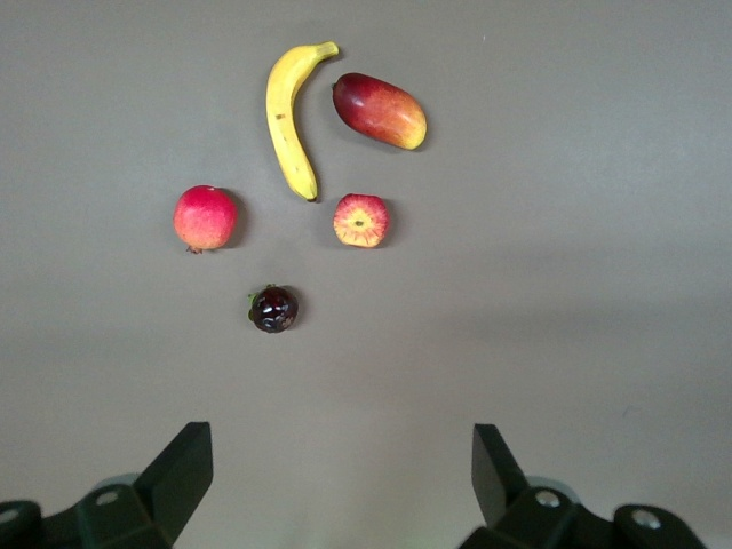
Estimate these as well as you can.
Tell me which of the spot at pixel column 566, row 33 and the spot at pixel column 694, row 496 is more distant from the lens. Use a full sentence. Looking at the spot at pixel column 566, row 33 and the spot at pixel column 694, row 496, the one further back is the spot at pixel column 694, row 496.
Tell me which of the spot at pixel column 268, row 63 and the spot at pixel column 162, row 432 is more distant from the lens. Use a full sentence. Looking at the spot at pixel column 268, row 63 and the spot at pixel column 162, row 432, the one further back is the spot at pixel column 162, row 432.
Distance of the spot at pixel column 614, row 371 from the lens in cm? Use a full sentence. The distance from the camera to the spot at pixel column 614, row 371 is 59.8 centimetres.
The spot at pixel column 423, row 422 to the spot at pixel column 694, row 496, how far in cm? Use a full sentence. The spot at pixel column 423, row 422 and the spot at pixel column 694, row 496 are 39.7 centimetres apart.
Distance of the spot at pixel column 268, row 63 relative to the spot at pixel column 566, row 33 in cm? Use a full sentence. The Euclidean distance from the spot at pixel column 566, row 33 to the spot at pixel column 268, row 63 measures 36.8 centimetres.
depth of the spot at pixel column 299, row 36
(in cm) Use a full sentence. By my estimate, the spot at pixel column 299, row 36 is 54.9 centimetres from the camera.
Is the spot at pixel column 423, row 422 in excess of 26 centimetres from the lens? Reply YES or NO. YES
